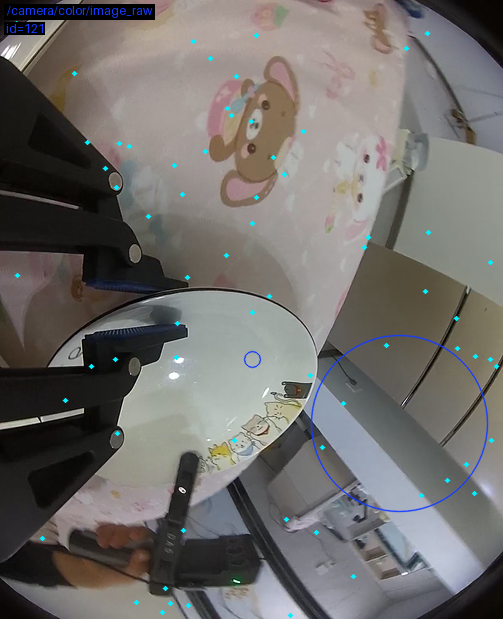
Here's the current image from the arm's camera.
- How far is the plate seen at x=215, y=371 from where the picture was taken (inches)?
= 6.6
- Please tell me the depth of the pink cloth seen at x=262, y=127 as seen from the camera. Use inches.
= 3.9
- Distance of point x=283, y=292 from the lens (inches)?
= 6.3
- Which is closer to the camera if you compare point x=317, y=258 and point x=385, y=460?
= point x=317, y=258
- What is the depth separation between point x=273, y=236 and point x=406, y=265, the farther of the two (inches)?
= 24.4
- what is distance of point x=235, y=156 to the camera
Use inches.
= 4.1
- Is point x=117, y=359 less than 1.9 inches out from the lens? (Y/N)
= N
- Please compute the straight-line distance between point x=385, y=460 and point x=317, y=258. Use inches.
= 44.5
